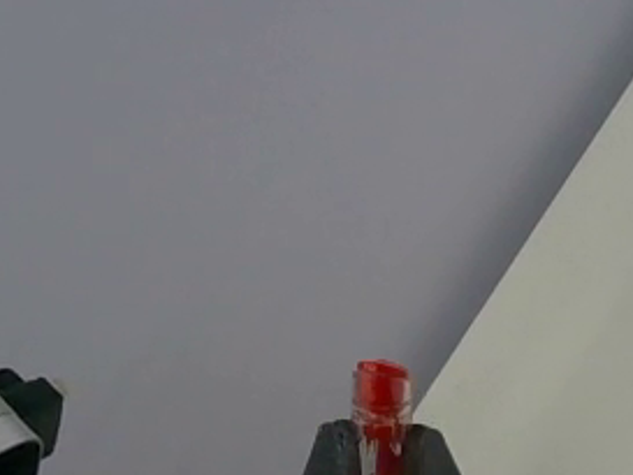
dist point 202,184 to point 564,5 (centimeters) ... 32.8
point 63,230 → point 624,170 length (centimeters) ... 39.8
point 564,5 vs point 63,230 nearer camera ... point 63,230
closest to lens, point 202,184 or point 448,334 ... point 202,184
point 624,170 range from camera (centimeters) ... 66.6
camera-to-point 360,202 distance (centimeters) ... 68.6
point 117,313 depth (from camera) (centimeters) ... 62.7
